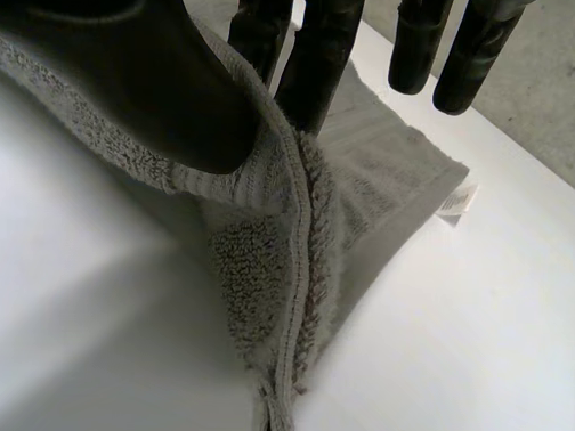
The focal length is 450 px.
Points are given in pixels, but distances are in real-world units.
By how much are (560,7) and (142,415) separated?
0.622 meters

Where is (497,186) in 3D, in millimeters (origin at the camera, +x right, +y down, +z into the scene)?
(213, -30, 458)

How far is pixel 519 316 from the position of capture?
0.314 meters

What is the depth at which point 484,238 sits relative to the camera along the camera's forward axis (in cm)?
36.1

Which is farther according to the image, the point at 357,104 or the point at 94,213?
the point at 357,104

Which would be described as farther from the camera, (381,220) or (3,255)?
(381,220)

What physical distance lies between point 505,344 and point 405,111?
0.280m

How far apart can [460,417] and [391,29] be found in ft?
1.814

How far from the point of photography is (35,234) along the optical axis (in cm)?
18.2

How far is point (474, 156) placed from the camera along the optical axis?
0.488 m

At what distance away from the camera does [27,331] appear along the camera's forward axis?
0.161 metres

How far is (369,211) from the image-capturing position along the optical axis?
1.001ft

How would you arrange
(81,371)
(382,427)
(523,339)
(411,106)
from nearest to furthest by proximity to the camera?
1. (81,371)
2. (382,427)
3. (523,339)
4. (411,106)

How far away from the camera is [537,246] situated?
39.9 cm

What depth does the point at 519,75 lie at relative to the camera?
0.583 m

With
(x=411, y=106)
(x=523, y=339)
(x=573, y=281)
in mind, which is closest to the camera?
(x=523, y=339)

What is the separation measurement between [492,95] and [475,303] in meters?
0.409

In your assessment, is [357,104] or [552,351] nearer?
[552,351]

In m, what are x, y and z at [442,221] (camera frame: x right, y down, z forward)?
(0.119, 0.005, 0.350)

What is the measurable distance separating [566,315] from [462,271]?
10.2 centimetres

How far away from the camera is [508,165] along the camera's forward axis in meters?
0.524

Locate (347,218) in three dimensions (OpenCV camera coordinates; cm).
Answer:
(3.9, 0.2, 29.2)

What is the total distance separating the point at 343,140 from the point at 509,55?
1.194 ft
